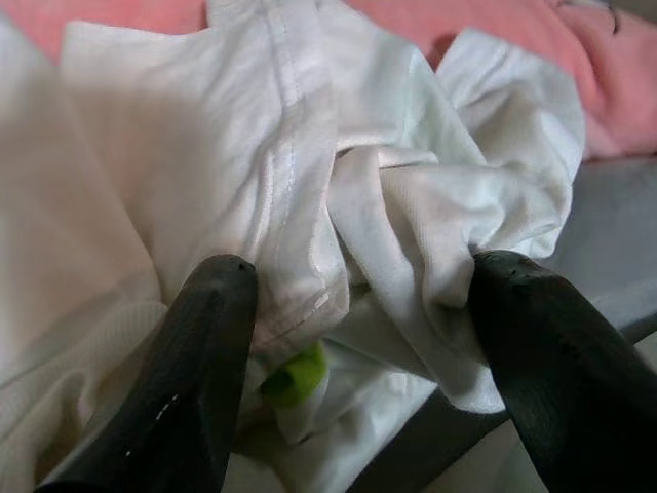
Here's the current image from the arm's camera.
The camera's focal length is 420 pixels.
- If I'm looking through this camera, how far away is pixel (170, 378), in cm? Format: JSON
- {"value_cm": 5.8}
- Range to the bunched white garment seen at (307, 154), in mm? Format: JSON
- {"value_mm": 102}
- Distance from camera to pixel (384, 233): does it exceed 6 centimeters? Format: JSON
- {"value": true}
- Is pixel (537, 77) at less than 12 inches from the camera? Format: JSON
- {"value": true}
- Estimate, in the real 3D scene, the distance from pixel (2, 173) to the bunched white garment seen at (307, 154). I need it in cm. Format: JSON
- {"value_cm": 7.2}
